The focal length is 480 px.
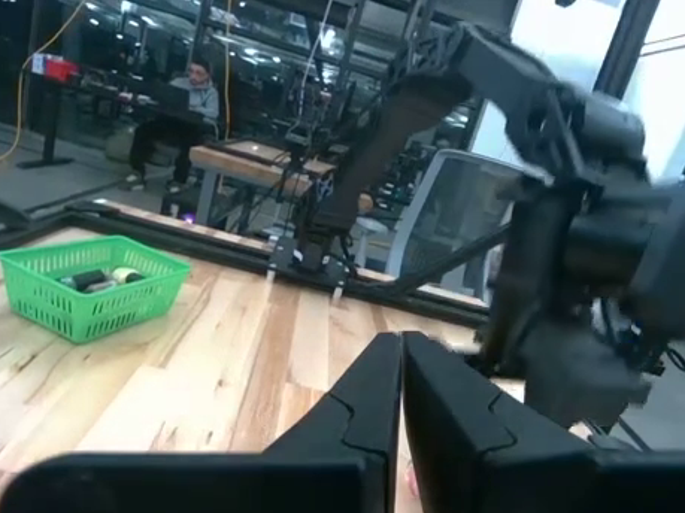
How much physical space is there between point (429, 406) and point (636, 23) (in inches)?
31.62

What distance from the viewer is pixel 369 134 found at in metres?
0.590

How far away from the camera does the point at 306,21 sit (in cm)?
345.5

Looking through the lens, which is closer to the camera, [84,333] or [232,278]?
[84,333]

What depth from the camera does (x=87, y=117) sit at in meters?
3.956

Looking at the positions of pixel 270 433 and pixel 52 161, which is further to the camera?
pixel 52 161

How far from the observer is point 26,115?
3911mm

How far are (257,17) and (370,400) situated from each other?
12.695 feet

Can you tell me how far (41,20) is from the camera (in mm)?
3622

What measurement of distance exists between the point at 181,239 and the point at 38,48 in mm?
3852

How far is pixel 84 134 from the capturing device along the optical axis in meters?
3.983

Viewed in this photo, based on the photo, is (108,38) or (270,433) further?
(108,38)

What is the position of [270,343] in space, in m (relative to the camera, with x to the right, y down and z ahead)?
(-0.081, 0.099, 0.554)

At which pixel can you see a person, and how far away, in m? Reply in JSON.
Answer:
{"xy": [208, 97], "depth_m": 3.522}

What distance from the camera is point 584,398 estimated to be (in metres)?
0.279

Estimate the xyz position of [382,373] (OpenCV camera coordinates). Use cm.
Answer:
(0.7, 1.9, 7.9)

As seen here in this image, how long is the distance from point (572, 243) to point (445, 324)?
49.9cm

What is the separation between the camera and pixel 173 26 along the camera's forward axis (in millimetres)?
3537
